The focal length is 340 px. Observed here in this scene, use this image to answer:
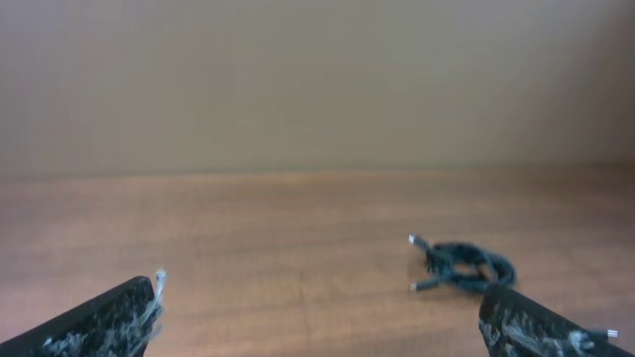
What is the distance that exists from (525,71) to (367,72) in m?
0.332

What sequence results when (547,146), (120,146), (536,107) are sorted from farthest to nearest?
(547,146) → (536,107) → (120,146)

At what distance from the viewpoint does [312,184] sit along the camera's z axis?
1.980 ft

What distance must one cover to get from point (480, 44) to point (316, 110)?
330 millimetres

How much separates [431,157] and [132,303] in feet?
2.261

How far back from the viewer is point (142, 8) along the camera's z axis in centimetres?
49.8

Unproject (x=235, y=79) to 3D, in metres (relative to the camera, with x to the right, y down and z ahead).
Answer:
(-0.136, -0.166, 0.567)

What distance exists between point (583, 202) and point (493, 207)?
0.192 metres

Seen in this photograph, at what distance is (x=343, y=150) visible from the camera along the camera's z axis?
66.2cm

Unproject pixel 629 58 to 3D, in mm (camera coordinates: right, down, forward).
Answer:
(657, -253, 696)

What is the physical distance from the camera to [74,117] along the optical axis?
54.3cm

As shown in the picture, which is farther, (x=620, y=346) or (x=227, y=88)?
(x=227, y=88)

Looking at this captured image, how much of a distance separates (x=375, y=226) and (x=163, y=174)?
38.1 centimetres

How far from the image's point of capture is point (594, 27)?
0.650 meters

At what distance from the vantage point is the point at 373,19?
566 mm

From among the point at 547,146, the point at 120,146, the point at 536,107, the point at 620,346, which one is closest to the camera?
the point at 620,346

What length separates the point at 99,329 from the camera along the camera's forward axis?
0.073 m

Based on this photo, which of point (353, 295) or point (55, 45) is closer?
point (353, 295)

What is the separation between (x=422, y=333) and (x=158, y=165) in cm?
50.3

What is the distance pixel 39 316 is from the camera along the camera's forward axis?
1.041 ft

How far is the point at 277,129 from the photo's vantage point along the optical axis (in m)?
0.618

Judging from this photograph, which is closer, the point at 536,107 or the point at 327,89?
the point at 327,89

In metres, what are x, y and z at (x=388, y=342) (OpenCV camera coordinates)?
(0.066, 0.153, 0.314)
